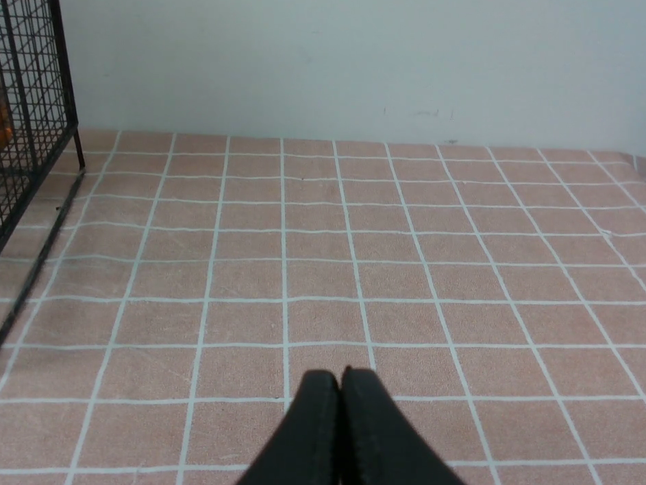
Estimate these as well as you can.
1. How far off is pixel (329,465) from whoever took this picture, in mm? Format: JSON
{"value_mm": 80}
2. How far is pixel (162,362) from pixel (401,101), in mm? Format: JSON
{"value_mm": 358}
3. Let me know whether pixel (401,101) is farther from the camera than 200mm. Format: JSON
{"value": true}
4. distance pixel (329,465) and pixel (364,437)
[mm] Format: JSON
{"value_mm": 9}
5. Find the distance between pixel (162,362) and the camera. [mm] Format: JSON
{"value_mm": 368}
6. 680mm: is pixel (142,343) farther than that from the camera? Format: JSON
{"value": false}
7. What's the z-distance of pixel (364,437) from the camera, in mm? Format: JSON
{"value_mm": 87}
